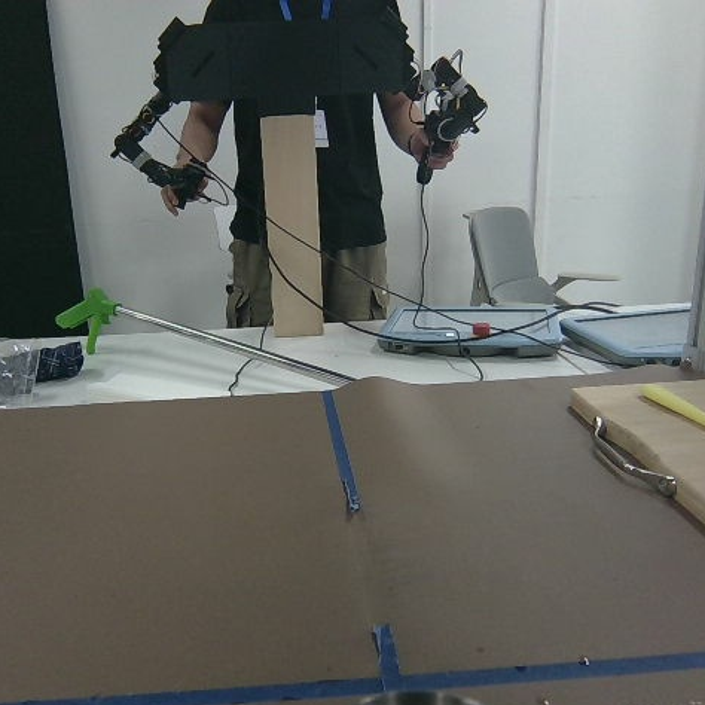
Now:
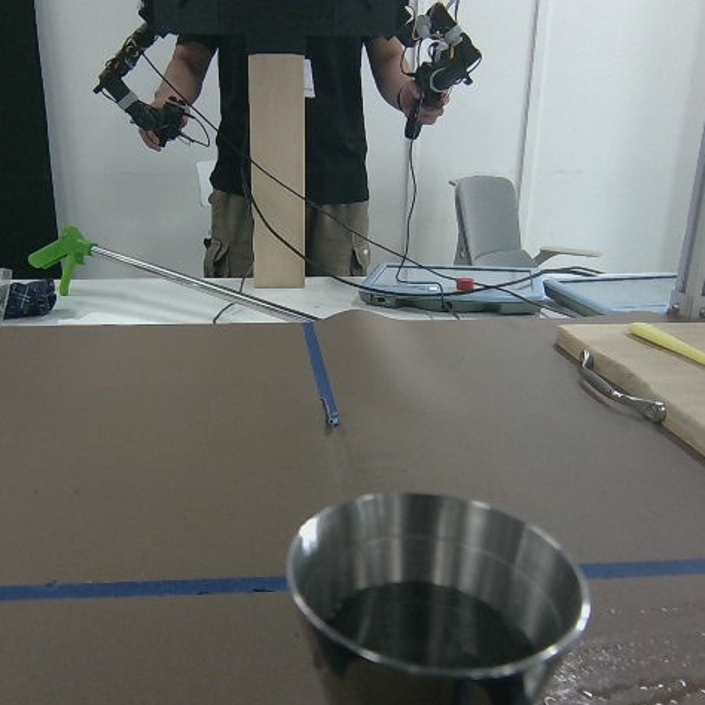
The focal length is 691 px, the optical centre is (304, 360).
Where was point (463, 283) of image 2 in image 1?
[479, 328]
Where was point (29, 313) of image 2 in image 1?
[58, 375]
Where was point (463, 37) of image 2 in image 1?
[468, 89]
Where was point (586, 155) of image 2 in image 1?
[599, 180]
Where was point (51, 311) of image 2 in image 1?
[79, 373]
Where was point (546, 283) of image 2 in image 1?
[563, 323]
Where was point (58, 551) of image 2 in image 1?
[100, 660]
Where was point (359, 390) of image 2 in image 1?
[378, 468]
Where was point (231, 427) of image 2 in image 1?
[256, 515]
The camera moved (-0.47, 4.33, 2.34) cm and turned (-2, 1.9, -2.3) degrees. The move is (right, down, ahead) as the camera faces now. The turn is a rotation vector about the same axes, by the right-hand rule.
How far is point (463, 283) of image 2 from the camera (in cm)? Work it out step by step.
Match in image 1: (479, 328)
Lens distortion: small
Corrected for the turn = (479, 328) rotated by (2, -1.9, 2.3) degrees = (457, 311)
Parallax in y = 311 − 283 = 28 px
Pixels from centre = 311 − 360 = -49 px
Depth = (focal length × move down − pixels from centre × move ahead) ÷ parallax = (691 × 4.33 − (-49) × 2.34) ÷ 28 = (2992.03 − (-114.66)) ÷ 28 = 3106.69 ÷ 28 = 111.0 cm
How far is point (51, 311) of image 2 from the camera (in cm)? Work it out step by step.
Match in image 1: (79, 373)
Lens distortion: small
Corrected for the turn = (79, 373) rotated by (2, -1.9, 2.3) degrees = (53, 339)
Parallax in y = 339 − 311 = 28 px
Pixels from centre = 339 − 360 = -21 px
Depth = (focal length × move down − pixels from centre × move ahead) ÷ parallax = (691 × 4.33 − (-21) × 2.34) ÷ 28 = (2992.03 − (-49.14)) ÷ 28 = 3041.17 ÷ 28 = 108.6 cm
